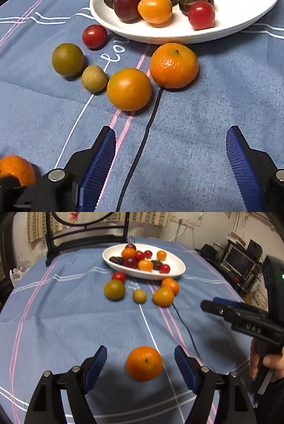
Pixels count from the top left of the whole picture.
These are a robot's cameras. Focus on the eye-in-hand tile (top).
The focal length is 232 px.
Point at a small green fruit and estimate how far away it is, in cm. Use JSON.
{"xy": [94, 78], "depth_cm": 21.4}
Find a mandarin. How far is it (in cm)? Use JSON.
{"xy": [174, 64], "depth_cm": 19.5}
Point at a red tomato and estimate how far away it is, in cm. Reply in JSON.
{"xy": [94, 36], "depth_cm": 26.1}
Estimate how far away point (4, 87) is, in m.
0.26
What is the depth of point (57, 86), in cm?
24.3
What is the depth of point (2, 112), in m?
0.23
